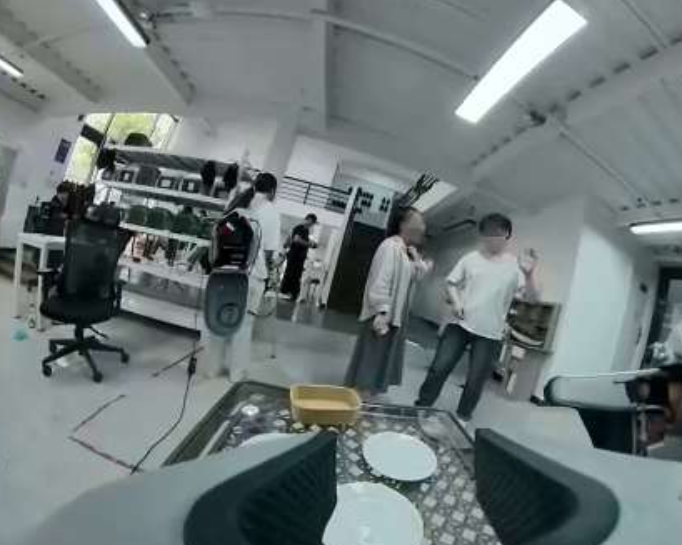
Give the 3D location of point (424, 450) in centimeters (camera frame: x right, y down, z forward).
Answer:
(16.0, 38.0, 43.2)

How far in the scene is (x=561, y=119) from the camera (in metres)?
1.49

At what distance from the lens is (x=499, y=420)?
1.77m

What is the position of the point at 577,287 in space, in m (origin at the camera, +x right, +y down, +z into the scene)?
(2.812, 0.096, 2.181)

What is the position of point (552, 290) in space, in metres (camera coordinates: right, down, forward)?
(2.636, 0.163, 2.447)

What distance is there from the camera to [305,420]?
50.9 cm

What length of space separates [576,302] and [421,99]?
293.7 centimetres

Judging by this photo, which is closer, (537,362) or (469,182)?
(537,362)

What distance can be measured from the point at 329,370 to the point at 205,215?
219.5 centimetres

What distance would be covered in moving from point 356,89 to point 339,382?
9.696 ft

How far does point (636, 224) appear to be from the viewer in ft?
5.57

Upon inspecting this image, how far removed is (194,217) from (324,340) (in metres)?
2.02

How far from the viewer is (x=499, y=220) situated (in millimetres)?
1499

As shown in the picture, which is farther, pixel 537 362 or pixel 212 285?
pixel 537 362

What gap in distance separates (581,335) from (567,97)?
107.58 inches

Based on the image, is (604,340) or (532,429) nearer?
(532,429)

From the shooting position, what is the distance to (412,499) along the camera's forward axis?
0.32 metres

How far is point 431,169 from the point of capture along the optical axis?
3141 millimetres

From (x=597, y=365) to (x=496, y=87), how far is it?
144.19 inches

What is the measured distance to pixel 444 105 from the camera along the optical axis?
220.9 cm

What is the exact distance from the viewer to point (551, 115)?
1.51 meters

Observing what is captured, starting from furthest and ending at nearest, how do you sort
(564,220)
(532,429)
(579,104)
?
(564,220), (532,429), (579,104)

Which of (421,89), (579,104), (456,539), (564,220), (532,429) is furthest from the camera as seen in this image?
(564,220)
